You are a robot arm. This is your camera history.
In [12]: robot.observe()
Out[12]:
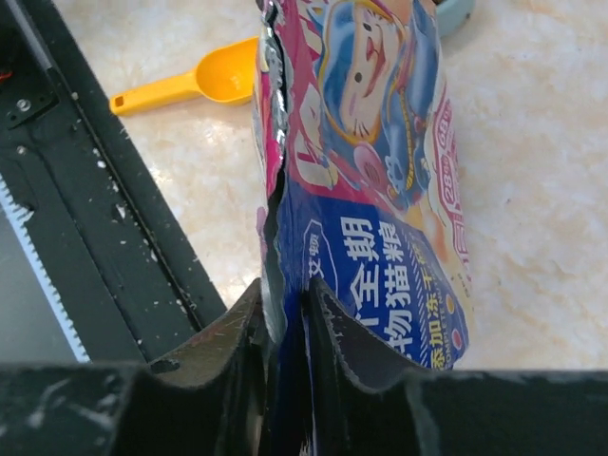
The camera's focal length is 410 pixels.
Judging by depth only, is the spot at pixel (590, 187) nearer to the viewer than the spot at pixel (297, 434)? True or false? false
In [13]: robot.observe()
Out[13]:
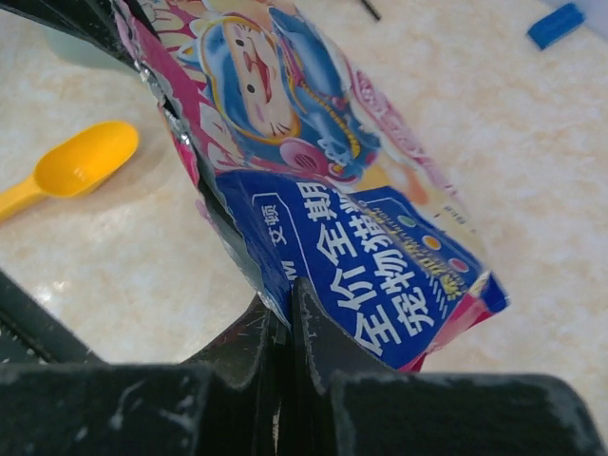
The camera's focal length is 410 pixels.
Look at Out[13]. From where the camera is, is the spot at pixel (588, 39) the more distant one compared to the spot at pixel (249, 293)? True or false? true
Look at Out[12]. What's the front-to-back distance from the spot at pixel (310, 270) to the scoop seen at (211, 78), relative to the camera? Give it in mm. ~288mm
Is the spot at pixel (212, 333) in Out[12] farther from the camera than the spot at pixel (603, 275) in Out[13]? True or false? false
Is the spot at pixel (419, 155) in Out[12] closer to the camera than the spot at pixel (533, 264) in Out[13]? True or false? true
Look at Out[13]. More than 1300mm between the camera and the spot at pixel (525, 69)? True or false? false
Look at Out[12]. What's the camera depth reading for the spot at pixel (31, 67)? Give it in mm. ~488mm
